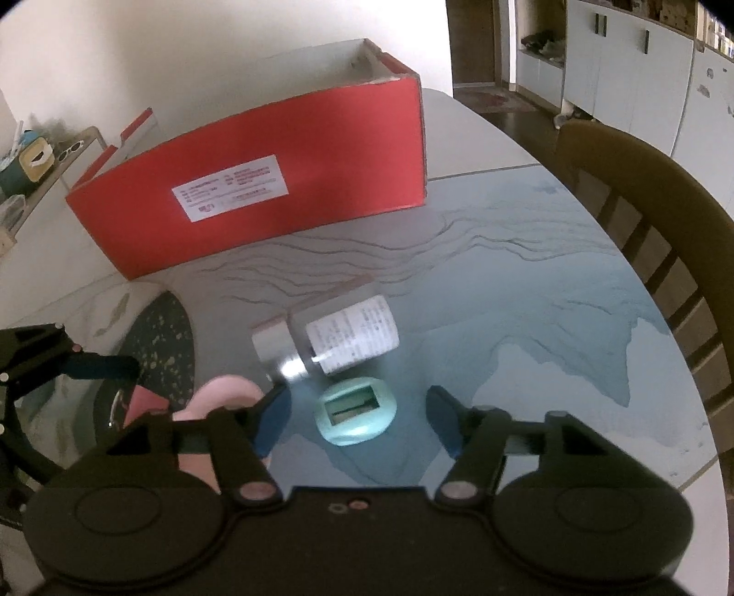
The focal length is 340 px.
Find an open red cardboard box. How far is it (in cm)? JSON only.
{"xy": [275, 193], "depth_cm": 21.9}
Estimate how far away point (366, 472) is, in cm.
14.5
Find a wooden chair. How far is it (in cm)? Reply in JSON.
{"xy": [642, 206], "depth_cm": 25.7}
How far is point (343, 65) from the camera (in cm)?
30.5
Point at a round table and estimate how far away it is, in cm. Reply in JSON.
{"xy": [505, 284], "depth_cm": 19.4}
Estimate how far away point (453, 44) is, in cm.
193.1
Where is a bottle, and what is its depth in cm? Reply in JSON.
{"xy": [330, 339], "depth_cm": 15.0}
